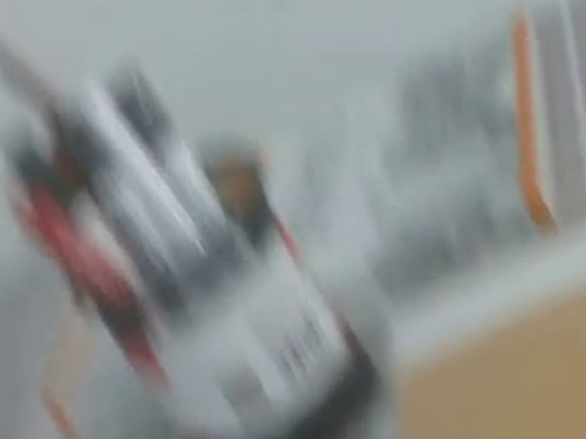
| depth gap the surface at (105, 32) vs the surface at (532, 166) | 22 cm. |
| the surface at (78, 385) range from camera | 69 cm. |
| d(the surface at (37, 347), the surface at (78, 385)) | 11 cm. |
